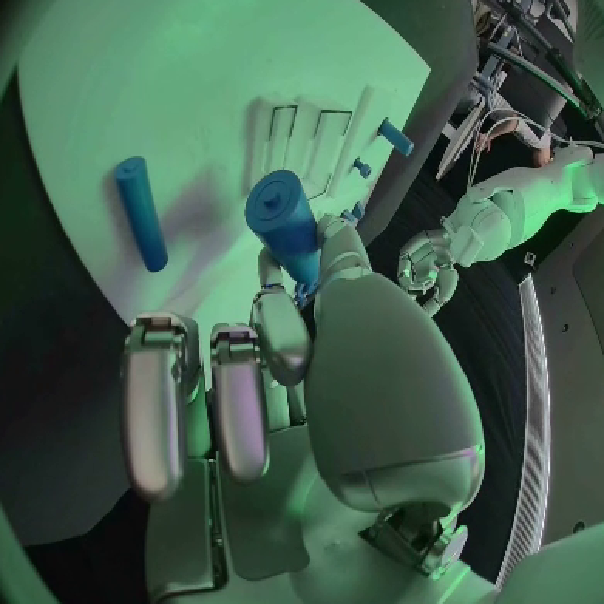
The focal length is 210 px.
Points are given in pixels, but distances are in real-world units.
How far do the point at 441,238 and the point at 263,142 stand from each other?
342mm

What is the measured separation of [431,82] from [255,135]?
12.82 inches

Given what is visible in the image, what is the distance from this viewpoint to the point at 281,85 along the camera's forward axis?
0.100 metres

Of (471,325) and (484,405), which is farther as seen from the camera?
(471,325)

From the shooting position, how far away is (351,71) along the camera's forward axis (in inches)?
4.85

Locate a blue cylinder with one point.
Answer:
(285, 217)

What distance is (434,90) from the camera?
0.809 ft

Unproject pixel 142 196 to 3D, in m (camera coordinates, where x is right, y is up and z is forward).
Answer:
(-0.069, 0.036, 0.072)

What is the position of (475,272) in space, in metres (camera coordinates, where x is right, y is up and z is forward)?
(1.562, 0.216, 1.479)

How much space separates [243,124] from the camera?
10.3 centimetres

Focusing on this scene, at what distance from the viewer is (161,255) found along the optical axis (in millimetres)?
98

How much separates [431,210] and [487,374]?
1236 millimetres

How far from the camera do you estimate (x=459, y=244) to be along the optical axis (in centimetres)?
26.9

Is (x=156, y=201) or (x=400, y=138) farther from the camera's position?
(x=400, y=138)

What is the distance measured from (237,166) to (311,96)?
6.6 cm

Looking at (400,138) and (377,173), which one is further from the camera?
(377,173)

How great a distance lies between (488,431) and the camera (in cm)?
93.4

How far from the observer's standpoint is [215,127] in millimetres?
92
